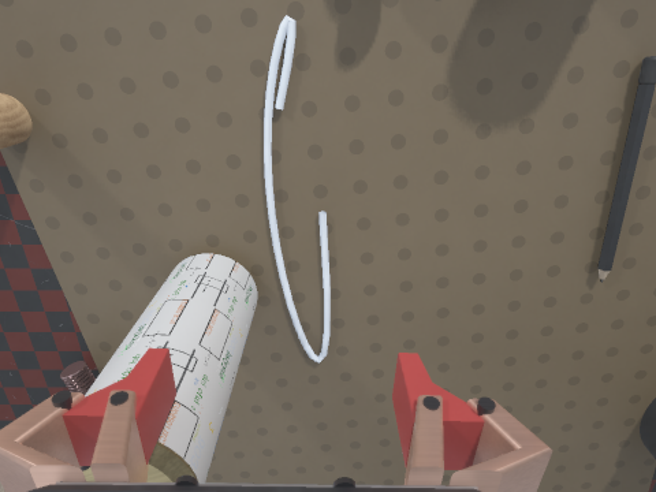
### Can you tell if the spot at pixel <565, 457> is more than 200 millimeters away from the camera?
yes

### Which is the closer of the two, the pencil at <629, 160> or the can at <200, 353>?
It looks like the can is nearer.

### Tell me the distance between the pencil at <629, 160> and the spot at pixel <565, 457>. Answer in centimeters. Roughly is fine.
Around 23 centimeters, point to point.

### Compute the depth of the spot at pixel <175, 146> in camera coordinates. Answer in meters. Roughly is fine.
0.22 meters.

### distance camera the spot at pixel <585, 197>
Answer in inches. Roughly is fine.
Looks like 9 inches.

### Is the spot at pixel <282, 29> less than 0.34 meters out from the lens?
yes

